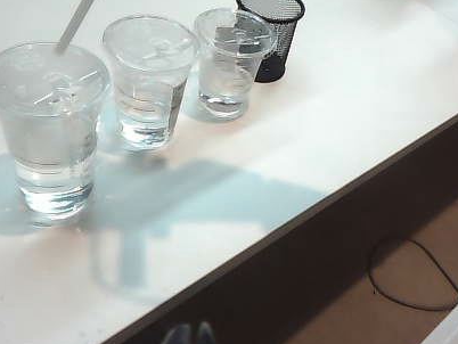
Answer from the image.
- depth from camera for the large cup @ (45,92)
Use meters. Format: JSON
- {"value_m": 0.405}
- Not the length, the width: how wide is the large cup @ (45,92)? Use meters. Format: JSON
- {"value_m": 0.078}
